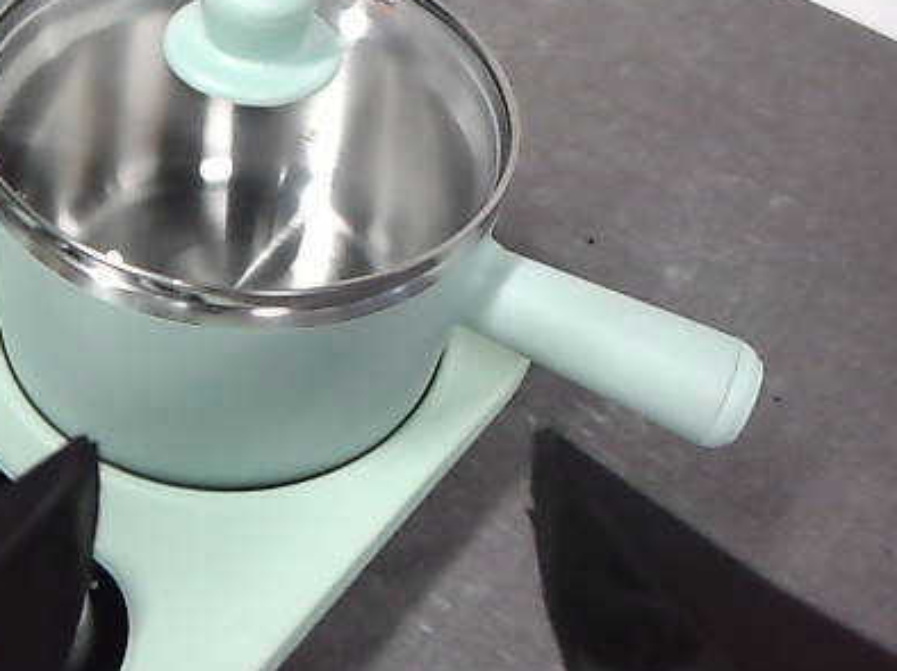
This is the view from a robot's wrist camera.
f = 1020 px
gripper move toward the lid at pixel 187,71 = left by 3.4 cm, up by 1.1 cm, forward by 16.6 cm
